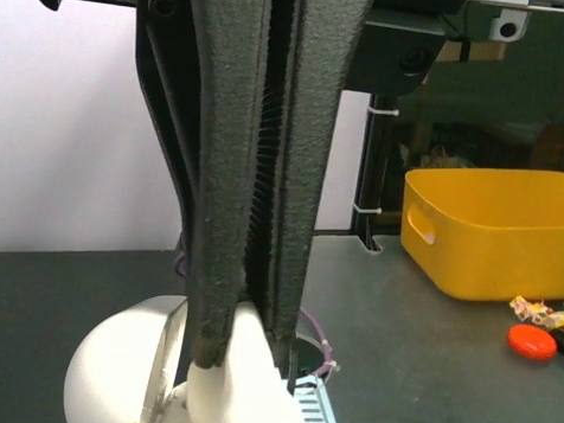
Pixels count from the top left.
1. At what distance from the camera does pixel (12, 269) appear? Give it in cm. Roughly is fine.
67 centimetres
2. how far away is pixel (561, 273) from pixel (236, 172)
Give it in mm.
731 millimetres
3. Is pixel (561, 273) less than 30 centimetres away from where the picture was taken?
no
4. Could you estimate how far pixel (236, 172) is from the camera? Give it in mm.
72 millimetres
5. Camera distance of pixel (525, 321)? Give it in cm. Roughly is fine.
68 centimetres
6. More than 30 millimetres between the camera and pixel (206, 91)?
yes
